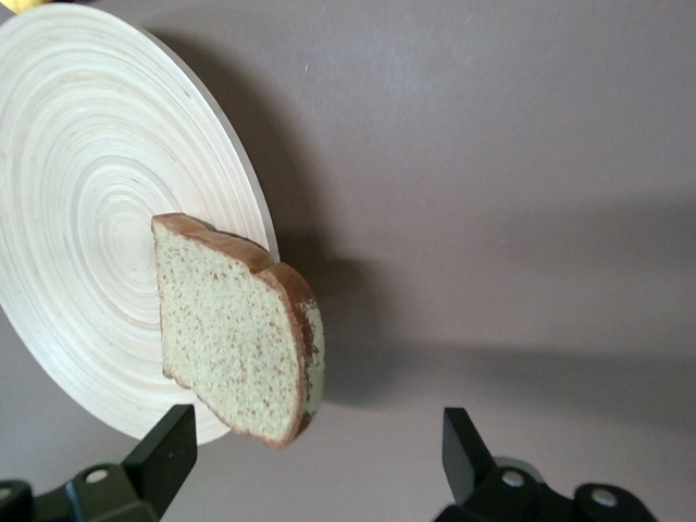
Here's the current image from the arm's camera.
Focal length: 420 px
**Question:** Q: in the tool frame, how should the end effector translate to align with the bread located at [243, 331]?
A: right by 0.044 m and up by 0.018 m
B: left by 0.044 m and up by 0.018 m
**Answer:** B

**Question:** Should the end effector go left or right so it's aligned with the plate located at [116, 138]?
A: left
B: right
**Answer:** A

**Question:** How much does the wrist need to advance for the fingertips to be even with the bread located at [243, 331]?
A: 0.055 m
B: 0.119 m
**Answer:** A

